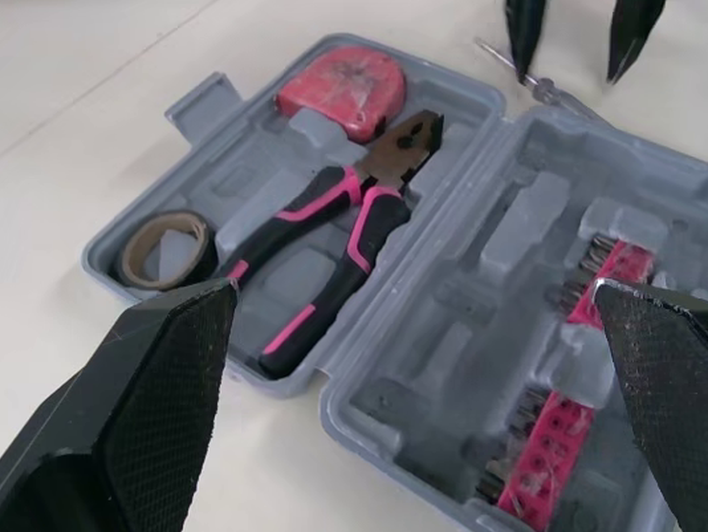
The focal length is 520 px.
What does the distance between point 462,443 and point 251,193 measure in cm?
15.1

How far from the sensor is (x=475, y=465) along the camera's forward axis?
186 mm

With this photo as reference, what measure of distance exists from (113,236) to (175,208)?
31mm

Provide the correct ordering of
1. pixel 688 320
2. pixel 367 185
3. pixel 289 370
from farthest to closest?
pixel 367 185 → pixel 289 370 → pixel 688 320

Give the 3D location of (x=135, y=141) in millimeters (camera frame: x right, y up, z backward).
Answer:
(-127, 73, -307)

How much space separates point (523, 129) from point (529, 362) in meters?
0.121

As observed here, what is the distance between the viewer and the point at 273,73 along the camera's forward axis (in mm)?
331

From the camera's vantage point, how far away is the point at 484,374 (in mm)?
203

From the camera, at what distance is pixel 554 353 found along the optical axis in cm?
19.6

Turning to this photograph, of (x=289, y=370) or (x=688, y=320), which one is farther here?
(x=289, y=370)

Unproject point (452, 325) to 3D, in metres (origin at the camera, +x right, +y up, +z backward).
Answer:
(0.040, -0.024, -0.212)

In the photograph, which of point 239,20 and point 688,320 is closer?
point 688,320

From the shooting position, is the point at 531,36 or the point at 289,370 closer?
the point at 289,370

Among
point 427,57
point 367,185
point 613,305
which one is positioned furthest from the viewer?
point 427,57

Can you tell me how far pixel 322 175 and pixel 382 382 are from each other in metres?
0.101

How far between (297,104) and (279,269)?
99 millimetres

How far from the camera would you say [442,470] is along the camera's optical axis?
0.609 ft

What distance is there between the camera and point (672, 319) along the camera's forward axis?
75mm

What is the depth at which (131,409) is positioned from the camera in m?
0.063

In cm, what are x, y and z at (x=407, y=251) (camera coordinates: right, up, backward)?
(2.3, 0.6, -22.1)

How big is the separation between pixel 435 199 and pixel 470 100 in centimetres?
7.6

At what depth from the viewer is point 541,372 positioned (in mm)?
193

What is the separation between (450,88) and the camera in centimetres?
28.0
